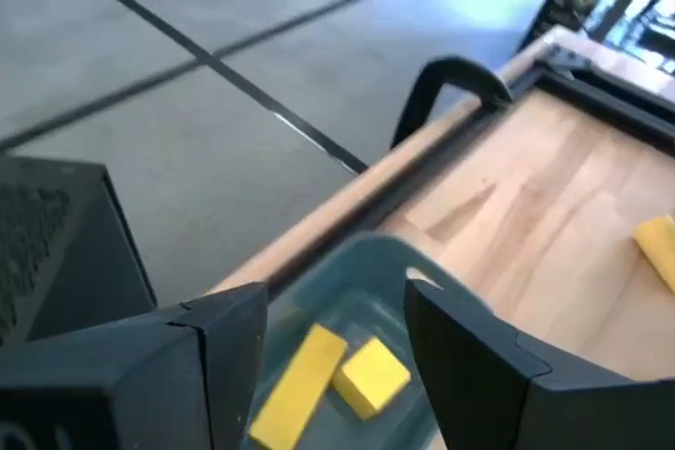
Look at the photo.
Question: lateral offset of the yellow bar block near [286, 411] from the end effector's fingertips. (in cm)
Answer: left by 1.6

Question: Estimate the straight-line distance from the gripper tips to the tray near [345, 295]. (in cm) Leave out the unit.
Answer: 17.2

Question: Hand frame: the yellow bar block near [286, 411]'s up/down offset from the tool axis, in cm?
Answer: down by 10.8

Question: How far ahead of your fingertips is the yellow bar block near [286, 411], counting only the way the gripper faces, in cm? Leave out the unit.
Answer: 7.1

